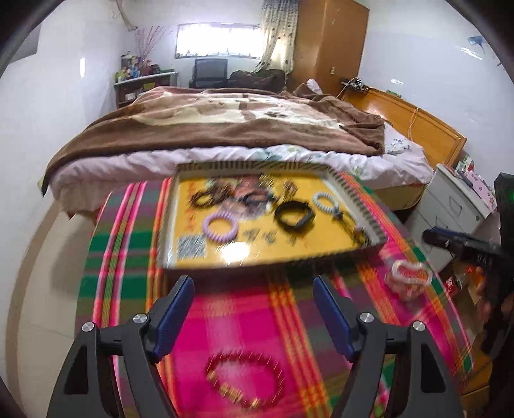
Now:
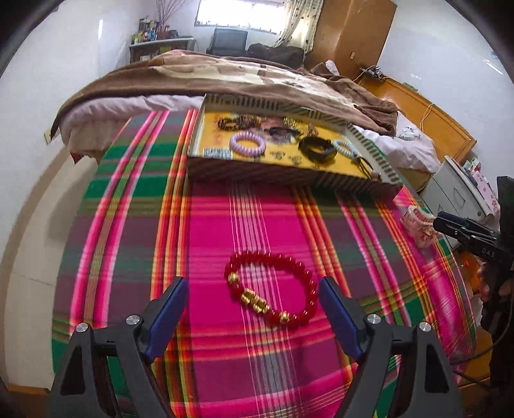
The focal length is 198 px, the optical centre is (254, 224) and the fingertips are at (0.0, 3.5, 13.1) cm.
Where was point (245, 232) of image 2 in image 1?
[220, 333]
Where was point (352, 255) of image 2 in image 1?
[326, 337]
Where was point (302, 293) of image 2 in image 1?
[272, 382]
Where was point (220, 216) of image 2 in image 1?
[197, 319]
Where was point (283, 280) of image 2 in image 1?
[255, 372]
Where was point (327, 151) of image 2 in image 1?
[304, 218]
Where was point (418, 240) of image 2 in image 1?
[403, 295]
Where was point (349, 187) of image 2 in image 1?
[327, 259]
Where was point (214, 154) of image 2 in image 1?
[188, 245]
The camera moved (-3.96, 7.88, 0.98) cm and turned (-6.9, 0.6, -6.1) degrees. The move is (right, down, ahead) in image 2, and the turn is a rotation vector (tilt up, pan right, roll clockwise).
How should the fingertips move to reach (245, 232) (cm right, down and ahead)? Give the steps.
In image 1: (220, 333)
Lens distortion: too large to triangulate
Estimated depth ~ 18.4 cm
Right of the camera = (x - centre x) * depth / focal length = (245 - 254) * 18.4 / 198 = -0.8 cm
Down from the camera = (y - centre y) * depth / focal length = (232 - 224) * 18.4 / 198 = 0.7 cm
From the fingertips = (right, down, depth) - fingertips = (-0.8, 0.7, 18.4) - (0.0, 3.5, 13.1) = (-0.8, -2.8, 5.3) cm
Between the fingers? no
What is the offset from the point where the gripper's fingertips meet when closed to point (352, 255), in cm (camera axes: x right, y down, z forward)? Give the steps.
In image 1: (326, 337)
Lens distortion: too large to triangulate
Estimated depth ~ 19.2 cm
Right of the camera ~ 10.6 cm
Down from the camera ~ 3.3 cm
From the fingertips = (right, down, depth) - fingertips = (10.6, 3.3, 19.2) - (0.0, 3.5, 13.1) = (10.6, -0.2, 6.1) cm
Between the fingers? no
